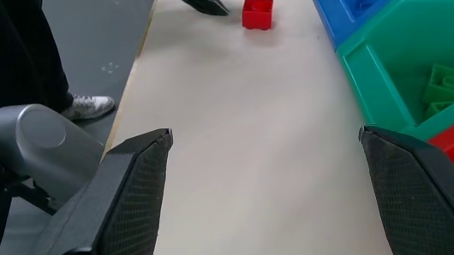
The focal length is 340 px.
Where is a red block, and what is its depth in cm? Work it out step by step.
Location: (257, 8)
Endpoints: (242, 13), (271, 14)
Span in pixels = √((271 - 242)² + (14 - 13)²) = 29 px
True span ≈ 3.1 cm
Depth = focal length × true span / span in pixels = 340 × 3.1 / 29 = 36.3 cm
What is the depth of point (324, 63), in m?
0.329
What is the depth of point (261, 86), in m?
0.308
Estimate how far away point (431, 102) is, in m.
0.265
